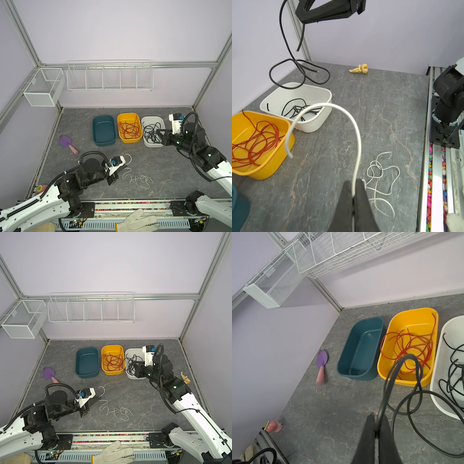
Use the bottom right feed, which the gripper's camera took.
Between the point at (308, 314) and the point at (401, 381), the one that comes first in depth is the point at (401, 381).
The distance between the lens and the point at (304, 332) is 831 mm.
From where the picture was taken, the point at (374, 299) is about 728 mm away.
